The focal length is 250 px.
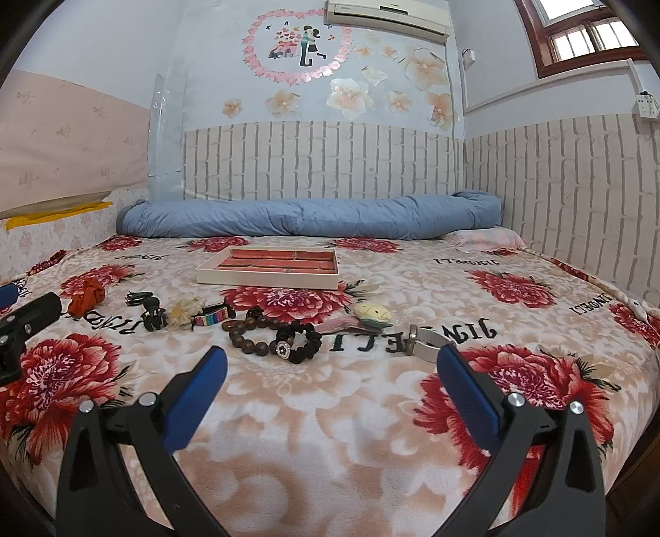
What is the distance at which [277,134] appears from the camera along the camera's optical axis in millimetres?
1320

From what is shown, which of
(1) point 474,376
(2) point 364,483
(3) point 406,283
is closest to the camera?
(1) point 474,376

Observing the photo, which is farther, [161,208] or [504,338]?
[161,208]

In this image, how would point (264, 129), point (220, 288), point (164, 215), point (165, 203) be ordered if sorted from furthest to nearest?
point (264, 129) > point (165, 203) > point (164, 215) > point (220, 288)

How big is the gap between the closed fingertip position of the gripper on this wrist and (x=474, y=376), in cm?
7.3

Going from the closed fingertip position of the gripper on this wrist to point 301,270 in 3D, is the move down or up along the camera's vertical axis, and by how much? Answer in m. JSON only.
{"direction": "up", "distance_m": 0.037}

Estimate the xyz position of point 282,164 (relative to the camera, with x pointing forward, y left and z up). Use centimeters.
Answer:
(137.9, 28.3, 62.3)

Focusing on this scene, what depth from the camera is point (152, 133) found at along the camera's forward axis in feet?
3.77

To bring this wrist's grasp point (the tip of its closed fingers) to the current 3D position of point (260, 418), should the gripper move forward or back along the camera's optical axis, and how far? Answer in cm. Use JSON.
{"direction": "forward", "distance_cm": 7.2}

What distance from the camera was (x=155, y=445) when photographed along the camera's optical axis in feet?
0.14

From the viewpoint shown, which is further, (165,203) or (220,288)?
(165,203)

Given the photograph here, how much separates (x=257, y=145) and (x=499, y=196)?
1407 mm

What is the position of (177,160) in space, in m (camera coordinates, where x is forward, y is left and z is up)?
(1.288, 0.968, 0.701)

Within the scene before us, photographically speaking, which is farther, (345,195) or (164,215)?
(345,195)

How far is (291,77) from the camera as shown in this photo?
1.21 m

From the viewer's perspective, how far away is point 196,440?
0.16 metres

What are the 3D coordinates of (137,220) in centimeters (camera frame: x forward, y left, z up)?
(99.1, 97.6, 25.2)

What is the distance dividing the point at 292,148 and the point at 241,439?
4.812 ft

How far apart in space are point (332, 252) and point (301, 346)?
447 millimetres

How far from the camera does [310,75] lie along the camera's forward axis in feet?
3.97

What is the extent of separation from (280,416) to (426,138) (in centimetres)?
165.7

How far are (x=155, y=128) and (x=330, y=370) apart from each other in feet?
5.77

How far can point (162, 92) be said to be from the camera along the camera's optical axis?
1.08 meters

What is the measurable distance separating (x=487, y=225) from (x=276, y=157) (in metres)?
1.20

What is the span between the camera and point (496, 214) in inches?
40.87

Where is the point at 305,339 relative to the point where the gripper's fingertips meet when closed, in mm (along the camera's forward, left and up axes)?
(227, 38, -62)

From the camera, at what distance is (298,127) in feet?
4.32
